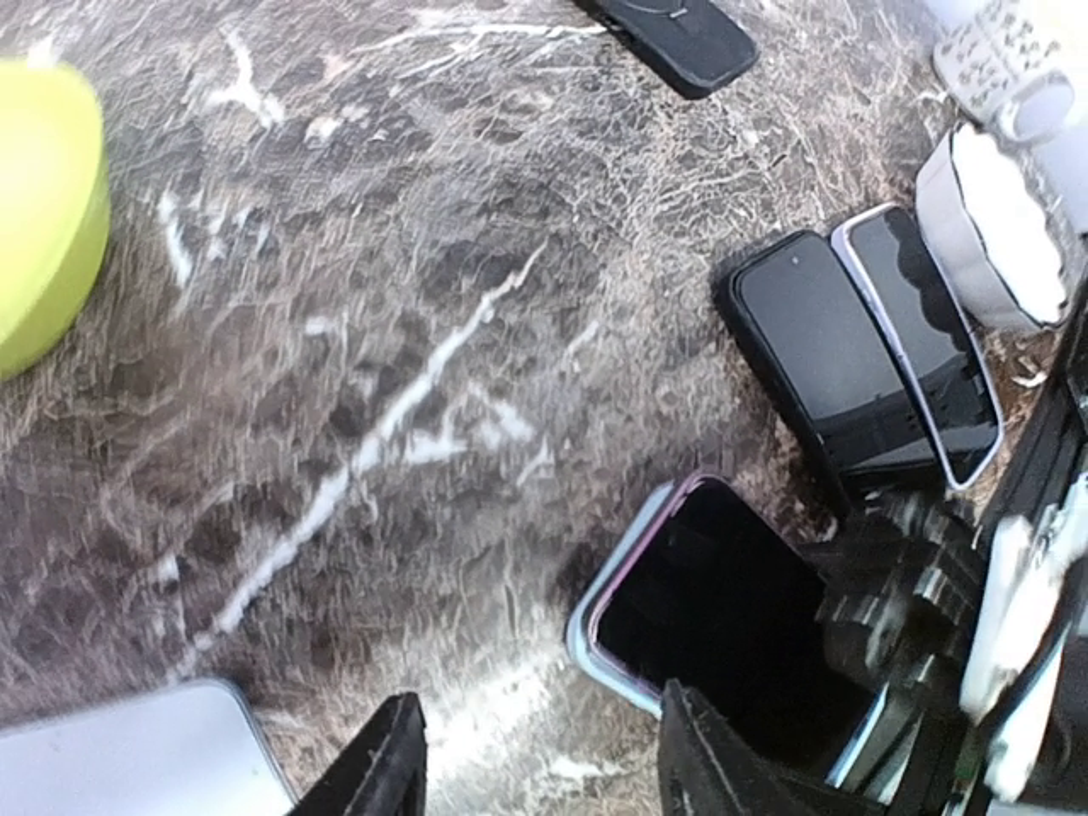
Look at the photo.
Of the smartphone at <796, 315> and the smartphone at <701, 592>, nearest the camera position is the smartphone at <701, 592>.
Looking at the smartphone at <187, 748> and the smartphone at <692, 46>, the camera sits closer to the smartphone at <187, 748>.
